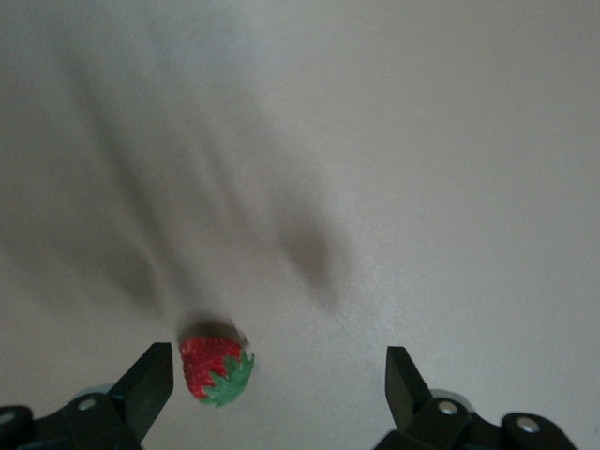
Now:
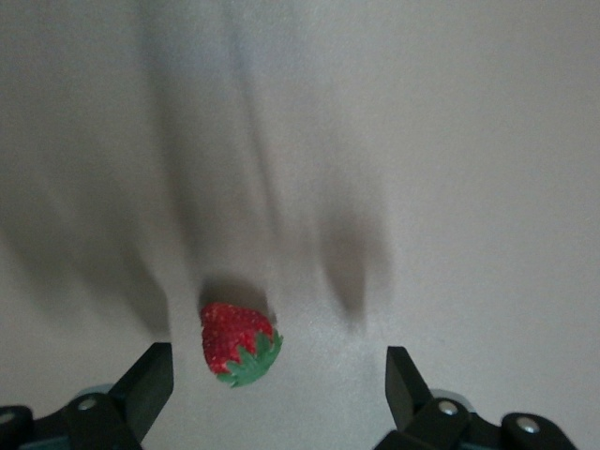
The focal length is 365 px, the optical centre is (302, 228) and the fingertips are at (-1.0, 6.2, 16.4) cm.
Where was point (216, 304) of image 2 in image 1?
[189, 339]
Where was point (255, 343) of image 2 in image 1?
[225, 366]
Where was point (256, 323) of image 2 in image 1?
[223, 349]
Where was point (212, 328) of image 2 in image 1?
[188, 362]
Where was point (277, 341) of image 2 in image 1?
[245, 360]
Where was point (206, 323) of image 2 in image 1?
[184, 358]
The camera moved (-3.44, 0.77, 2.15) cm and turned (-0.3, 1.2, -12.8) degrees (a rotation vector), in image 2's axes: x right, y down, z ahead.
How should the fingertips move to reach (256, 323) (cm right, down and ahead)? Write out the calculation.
Same point in image 1: (223, 349)
Lens distortion: small
Without the rotation = (223, 349) rotated by (0.3, -1.2, 12.8) degrees = (190, 326)
Parallax in x = 190 − 256 = -66 px
Pixels from centre = 190 − 302 = -112 px
Depth = (focal length × move right − pixels from centre × move ahead) / parallax = (365 × (-3.44) − (-112) × 2.15) / (-66) = (-1255.6 − (-240.8)) / (-66) = -1014.8 / (-66) = 15.4 cm
Right of the camera = (x − centre x) × depth / focal length = (256 − 302) × 15.4 / 365 = -1.9 cm
Down from the camera = (y − centre y) × depth / focal length = (323 − 228) × 15.4 / 365 = 4.0 cm
From the fingertips = (right, down, depth) − fingertips = (-1.9, 4.0, 15.4) − (-1.0, 6.2, 16.4) = (-0.9, -2.2, -1.0) cm
Would the fingertips close on that exact spot? no
